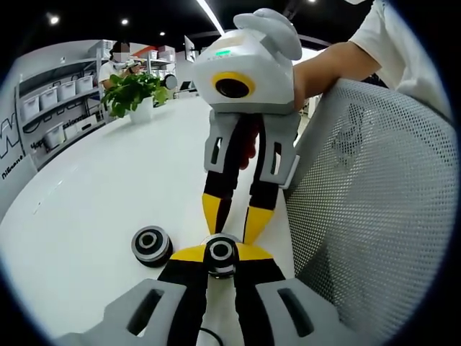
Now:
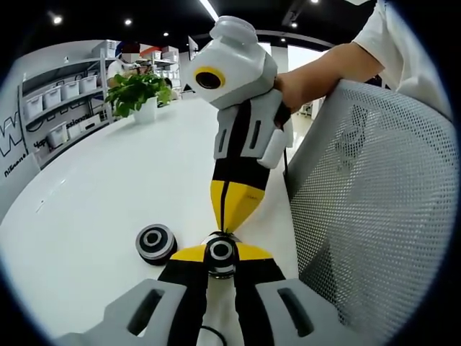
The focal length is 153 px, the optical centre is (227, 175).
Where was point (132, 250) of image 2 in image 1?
[128, 252]
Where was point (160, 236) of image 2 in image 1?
[155, 238]
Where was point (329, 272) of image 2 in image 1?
[326, 273]
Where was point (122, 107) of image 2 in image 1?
[117, 107]
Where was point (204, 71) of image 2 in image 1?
moved
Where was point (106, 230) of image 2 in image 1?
[103, 232]
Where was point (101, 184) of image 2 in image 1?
[98, 186]
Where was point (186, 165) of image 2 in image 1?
[182, 165]
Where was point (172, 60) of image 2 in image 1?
[168, 59]
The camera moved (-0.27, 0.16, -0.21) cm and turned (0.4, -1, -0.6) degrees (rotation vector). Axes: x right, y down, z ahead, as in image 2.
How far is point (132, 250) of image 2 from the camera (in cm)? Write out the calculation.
Match in image 1: (128, 252)
Lens distortion: too large to triangulate
Depth ≈ 13.4 cm
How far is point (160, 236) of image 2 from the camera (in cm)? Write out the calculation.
Match in image 1: (155, 238)
Lens distortion: too large to triangulate
Depth ≈ 13.1 cm
